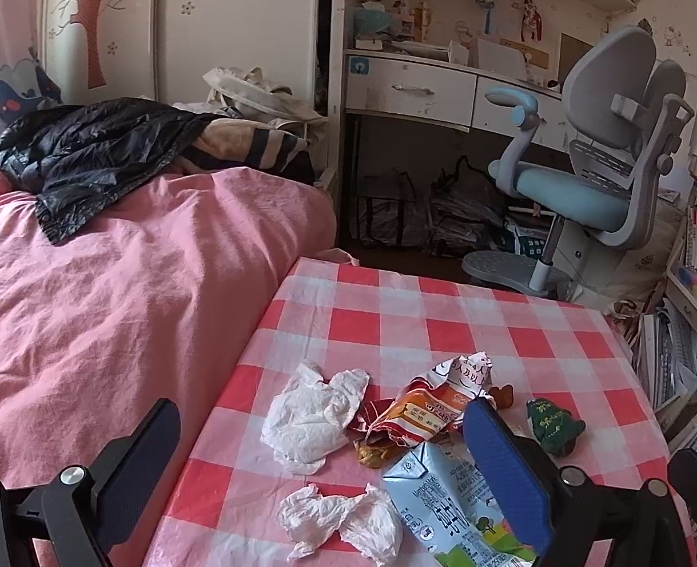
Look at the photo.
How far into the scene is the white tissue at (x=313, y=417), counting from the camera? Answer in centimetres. The camera is 27.2 centimetres from the white tissue at (x=313, y=417).
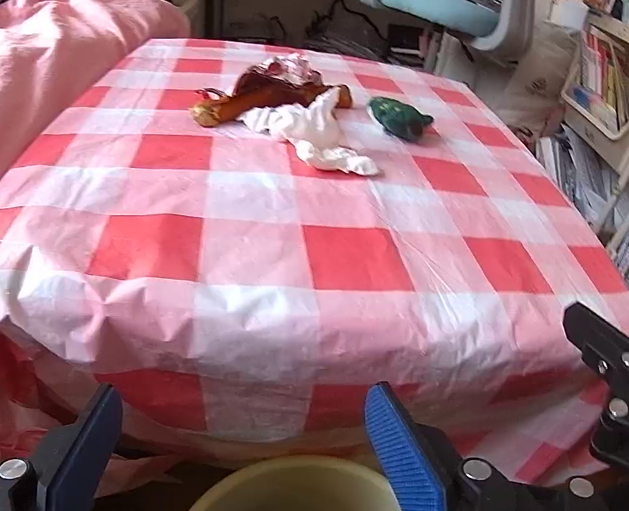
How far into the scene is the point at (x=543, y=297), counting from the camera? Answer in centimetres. The camera is 22.7 centimetres from the point at (x=543, y=297).
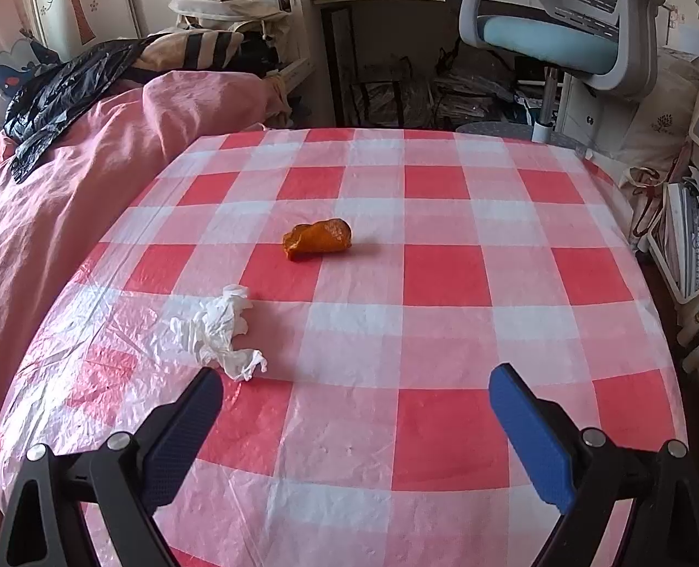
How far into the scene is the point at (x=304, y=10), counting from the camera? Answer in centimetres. The camera is 73.0 centimetres from the point at (x=304, y=10).
